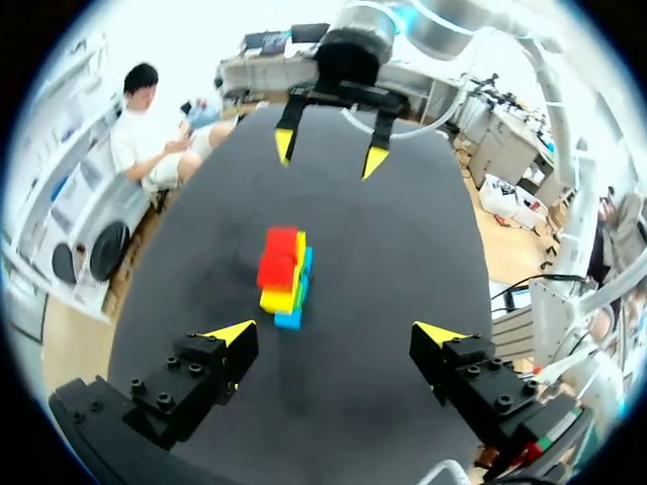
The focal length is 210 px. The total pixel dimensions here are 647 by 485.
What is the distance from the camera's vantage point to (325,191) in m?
0.410

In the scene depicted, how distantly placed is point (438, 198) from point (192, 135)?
124.9 centimetres

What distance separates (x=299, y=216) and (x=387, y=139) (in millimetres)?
215

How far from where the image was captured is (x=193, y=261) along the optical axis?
1.020 ft

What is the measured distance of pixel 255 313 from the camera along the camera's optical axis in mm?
282

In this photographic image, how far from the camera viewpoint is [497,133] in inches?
49.97

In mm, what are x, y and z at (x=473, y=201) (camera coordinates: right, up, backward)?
(1272, 416, -1600)

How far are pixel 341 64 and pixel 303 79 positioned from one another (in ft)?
10.102

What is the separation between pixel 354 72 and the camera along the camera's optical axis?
170mm

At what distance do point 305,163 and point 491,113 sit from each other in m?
2.083

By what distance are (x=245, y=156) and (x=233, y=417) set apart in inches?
21.07

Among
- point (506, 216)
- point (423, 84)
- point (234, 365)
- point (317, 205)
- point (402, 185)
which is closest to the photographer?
point (234, 365)

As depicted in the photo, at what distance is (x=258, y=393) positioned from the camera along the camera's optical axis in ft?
0.737

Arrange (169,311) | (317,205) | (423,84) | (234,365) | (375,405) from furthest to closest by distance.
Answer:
(423,84) > (317,205) > (169,311) > (375,405) > (234,365)

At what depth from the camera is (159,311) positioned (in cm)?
25.7

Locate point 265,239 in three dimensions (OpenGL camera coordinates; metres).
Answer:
(-0.114, 0.012, -0.344)

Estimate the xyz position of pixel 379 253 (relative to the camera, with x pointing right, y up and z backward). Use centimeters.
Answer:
(7.7, -1.0, -34.8)

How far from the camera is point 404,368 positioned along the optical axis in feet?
0.841

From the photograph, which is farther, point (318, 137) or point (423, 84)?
point (423, 84)

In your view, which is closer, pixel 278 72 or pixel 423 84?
pixel 423 84

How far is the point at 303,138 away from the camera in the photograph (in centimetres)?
50.6

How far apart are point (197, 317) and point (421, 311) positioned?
34.6 cm

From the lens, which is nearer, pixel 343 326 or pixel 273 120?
pixel 343 326
